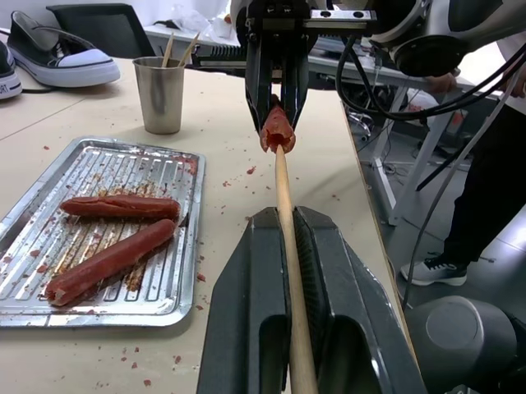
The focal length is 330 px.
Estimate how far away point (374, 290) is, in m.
0.066
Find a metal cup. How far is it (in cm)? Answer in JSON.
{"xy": [159, 93], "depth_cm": 40.7}
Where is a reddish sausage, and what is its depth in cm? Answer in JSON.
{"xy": [277, 130], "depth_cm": 15.0}
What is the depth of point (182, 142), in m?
0.422
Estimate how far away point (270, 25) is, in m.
0.189
